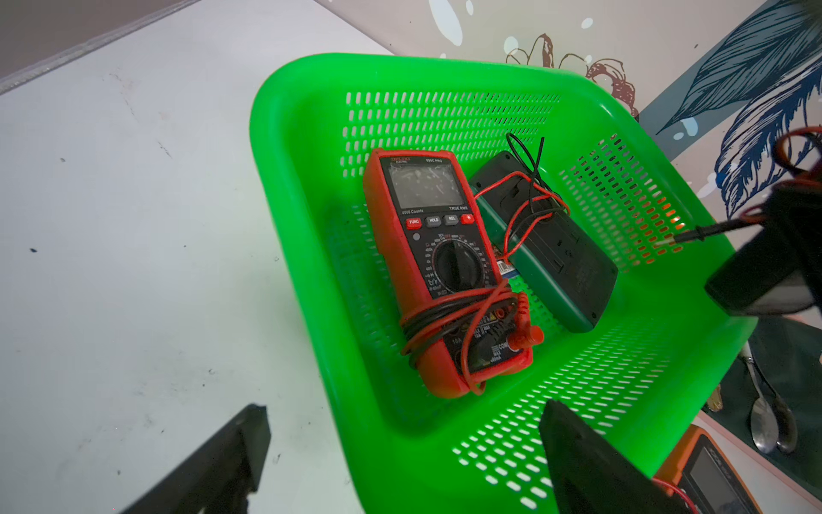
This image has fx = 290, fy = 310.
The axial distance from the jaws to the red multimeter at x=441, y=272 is 10.3 centimeters.
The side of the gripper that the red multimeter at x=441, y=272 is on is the right.
